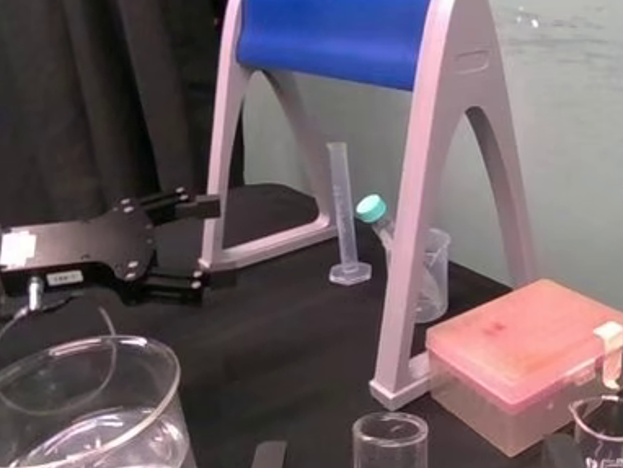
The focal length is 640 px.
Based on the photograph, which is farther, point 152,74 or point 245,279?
point 152,74

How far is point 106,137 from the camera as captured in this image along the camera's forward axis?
108.5 centimetres

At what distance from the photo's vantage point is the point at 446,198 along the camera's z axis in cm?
101.0

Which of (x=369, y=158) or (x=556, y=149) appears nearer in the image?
(x=556, y=149)

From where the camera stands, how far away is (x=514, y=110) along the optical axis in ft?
2.784

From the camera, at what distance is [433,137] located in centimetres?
39.0

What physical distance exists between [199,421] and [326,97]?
2.856 feet

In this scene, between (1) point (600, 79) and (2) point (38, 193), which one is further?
(2) point (38, 193)

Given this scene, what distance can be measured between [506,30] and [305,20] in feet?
1.373

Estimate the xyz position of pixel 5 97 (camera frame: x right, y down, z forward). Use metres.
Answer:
(-0.533, -0.241, 1.180)

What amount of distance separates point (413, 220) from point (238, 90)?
280mm

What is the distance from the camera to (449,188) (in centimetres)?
99.5

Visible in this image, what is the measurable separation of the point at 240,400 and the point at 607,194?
1.744 ft

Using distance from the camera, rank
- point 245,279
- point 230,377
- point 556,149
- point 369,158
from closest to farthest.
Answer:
point 230,377, point 245,279, point 556,149, point 369,158

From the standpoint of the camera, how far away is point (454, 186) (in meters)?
0.986

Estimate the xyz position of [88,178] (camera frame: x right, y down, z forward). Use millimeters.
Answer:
(-397, -100, 1197)

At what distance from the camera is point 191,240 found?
2.471ft

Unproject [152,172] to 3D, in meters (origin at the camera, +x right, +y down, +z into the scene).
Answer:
(-0.267, -0.105, 1.122)

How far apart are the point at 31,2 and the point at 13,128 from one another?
9.03 inches

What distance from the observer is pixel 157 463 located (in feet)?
0.935

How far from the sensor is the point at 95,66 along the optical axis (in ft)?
3.428

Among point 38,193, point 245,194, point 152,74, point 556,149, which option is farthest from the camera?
point 38,193

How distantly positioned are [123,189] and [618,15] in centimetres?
80.6
